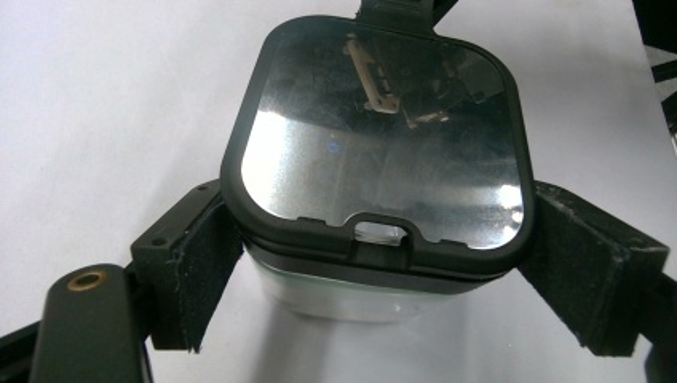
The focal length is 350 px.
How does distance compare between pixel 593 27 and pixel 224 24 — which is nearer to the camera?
pixel 224 24

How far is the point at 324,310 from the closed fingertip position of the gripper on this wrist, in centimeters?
5.4

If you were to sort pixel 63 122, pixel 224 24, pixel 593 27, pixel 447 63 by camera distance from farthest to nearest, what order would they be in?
pixel 593 27, pixel 224 24, pixel 63 122, pixel 447 63

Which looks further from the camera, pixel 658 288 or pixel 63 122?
pixel 63 122

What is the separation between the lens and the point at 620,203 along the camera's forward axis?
7.35 inches

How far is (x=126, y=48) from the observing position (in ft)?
0.680

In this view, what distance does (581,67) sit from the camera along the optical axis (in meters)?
0.233

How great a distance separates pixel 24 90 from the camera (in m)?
0.188

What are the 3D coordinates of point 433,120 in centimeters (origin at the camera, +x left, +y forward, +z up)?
(-2.2, 8.1, 1.7)

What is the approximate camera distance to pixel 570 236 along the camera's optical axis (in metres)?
0.075

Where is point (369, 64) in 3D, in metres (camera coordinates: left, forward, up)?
(-0.008, 0.086, 0.032)

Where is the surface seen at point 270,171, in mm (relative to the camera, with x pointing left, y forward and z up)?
(14, 72, 4)

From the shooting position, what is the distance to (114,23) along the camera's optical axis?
0.709ft

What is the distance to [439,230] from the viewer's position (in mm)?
69

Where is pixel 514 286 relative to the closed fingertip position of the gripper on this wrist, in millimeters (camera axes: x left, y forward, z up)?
(-72, 49, -42)

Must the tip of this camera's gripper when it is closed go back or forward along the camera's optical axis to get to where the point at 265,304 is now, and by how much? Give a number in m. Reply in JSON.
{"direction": "forward", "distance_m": 0.036}

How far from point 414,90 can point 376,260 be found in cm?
4.3

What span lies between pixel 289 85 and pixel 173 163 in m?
0.119

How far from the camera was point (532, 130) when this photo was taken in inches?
8.07

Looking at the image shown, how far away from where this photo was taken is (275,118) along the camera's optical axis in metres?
0.077

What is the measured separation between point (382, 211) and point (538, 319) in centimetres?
12.9

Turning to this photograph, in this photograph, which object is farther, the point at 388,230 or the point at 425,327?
the point at 425,327

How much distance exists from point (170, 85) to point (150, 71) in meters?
0.017

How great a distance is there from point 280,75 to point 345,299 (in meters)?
0.064

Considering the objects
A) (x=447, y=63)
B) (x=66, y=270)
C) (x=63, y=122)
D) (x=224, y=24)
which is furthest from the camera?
(x=224, y=24)

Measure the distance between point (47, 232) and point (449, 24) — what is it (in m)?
0.264

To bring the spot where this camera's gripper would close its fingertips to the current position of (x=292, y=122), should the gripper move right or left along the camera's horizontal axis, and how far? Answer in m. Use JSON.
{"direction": "left", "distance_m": 0.020}
